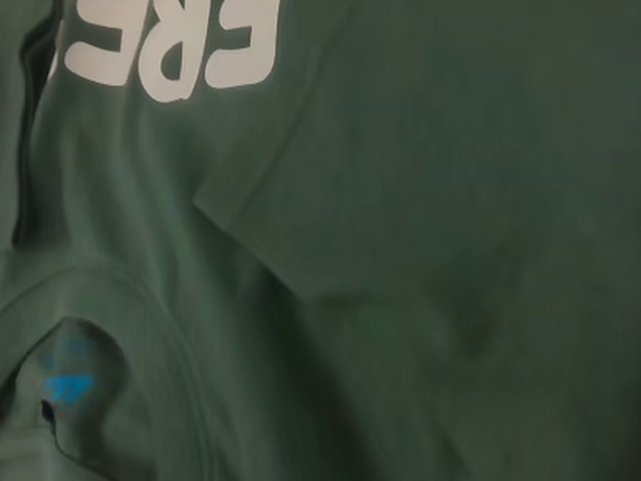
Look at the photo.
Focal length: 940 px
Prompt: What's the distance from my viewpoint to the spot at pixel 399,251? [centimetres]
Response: 26.3 centimetres

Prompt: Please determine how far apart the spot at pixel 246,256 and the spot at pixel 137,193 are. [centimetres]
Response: 7.0 centimetres

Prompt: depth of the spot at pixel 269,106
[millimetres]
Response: 309 millimetres

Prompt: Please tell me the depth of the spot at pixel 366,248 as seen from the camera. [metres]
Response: 0.271 metres

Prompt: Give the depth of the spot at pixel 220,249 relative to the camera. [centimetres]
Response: 31.0 centimetres

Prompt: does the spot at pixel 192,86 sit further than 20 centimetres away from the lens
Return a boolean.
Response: true

